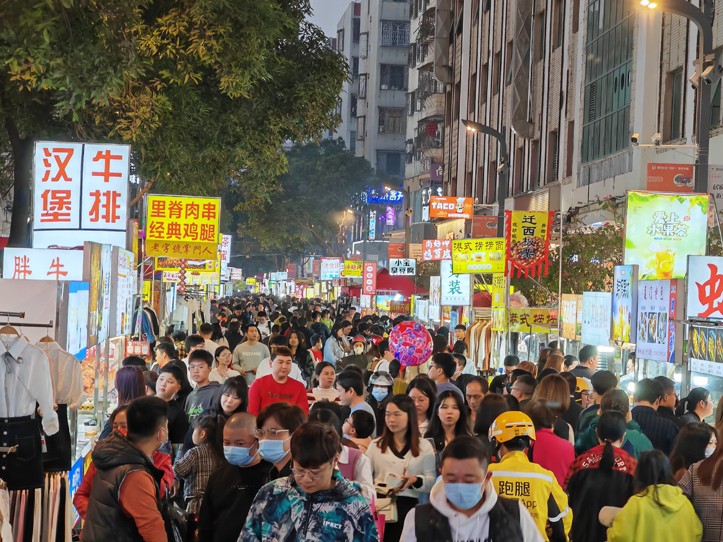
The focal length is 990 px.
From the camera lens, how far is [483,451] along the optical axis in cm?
460

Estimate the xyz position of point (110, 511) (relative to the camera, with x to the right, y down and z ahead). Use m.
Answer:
(-1.39, 1.33, 5.47)

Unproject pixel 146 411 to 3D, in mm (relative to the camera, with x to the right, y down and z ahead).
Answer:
(-1231, 807, 5685)

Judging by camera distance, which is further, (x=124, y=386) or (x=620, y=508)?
(x=124, y=386)

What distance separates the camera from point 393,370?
1254cm

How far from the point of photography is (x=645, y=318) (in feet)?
38.4

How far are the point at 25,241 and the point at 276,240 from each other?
4840cm

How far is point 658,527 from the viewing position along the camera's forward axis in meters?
5.73

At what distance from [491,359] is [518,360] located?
643 centimetres

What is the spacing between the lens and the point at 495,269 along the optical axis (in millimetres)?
19908

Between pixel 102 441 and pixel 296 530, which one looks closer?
pixel 296 530

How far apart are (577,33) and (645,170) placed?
9.83m

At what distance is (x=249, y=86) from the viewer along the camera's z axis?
17153mm

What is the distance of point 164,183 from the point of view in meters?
18.9

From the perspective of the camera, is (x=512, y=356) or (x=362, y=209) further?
(x=362, y=209)

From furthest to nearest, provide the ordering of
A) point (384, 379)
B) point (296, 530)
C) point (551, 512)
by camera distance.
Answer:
point (384, 379) > point (551, 512) > point (296, 530)

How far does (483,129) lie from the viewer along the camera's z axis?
2574 cm

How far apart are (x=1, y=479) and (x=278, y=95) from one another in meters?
12.8

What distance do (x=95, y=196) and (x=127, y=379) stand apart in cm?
283

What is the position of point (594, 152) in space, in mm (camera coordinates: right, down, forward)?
(7100, -3605, 30083)

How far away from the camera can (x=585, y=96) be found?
31305mm

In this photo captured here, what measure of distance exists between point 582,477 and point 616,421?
0.45 metres

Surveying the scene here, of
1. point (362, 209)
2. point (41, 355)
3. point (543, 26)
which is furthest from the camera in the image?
point (362, 209)
